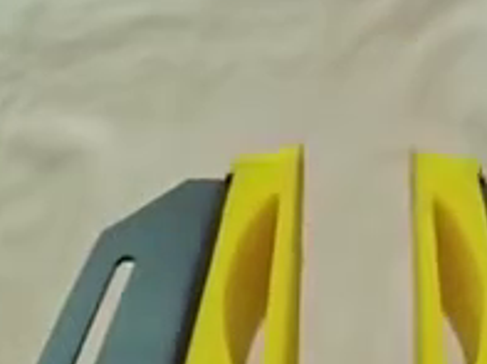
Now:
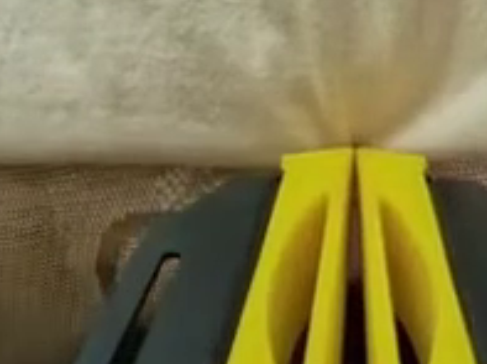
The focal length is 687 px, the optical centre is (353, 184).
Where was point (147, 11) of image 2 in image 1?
out of view
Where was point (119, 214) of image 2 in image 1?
out of view
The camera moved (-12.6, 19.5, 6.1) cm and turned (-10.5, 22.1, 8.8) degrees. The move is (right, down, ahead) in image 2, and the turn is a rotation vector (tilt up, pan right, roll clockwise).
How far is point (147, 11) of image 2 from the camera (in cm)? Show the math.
In image 1: out of view, so can't triangulate
Depth by eye: about 19.5 cm
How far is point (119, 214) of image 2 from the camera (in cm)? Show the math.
In image 1: out of view, so can't triangulate
Depth by eye: about 20.9 cm
